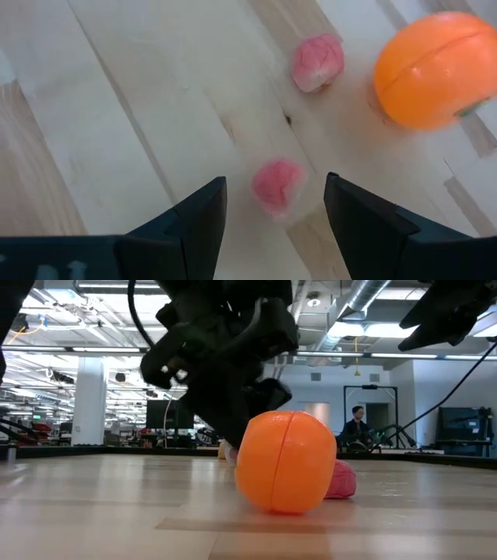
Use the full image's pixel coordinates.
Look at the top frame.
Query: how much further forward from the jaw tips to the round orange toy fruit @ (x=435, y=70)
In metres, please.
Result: 0.013 metres.
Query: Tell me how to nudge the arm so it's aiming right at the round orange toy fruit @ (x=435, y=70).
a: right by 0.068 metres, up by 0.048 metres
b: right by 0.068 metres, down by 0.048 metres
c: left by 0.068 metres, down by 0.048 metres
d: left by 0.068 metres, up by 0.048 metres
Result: a
